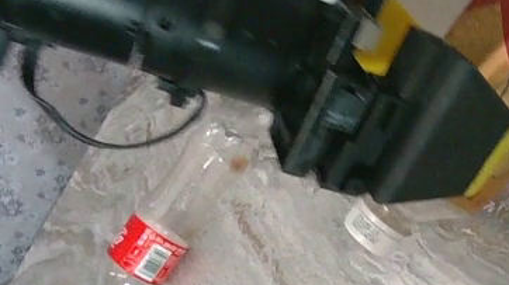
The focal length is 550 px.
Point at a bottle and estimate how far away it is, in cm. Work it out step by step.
Pixel: (152, 244)
Edge pixels: (136, 208), (189, 246)
Apparent size = sqrt((189 - 136)^2 + (246 - 208)^2) = 65 px
Physical size: about 6.2 cm
Depth = focal length * physical size / apparent size = 550 * 6.2 / 65 = 52.5 cm
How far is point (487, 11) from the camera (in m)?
0.241
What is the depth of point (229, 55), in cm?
18.7
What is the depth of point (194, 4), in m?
0.176
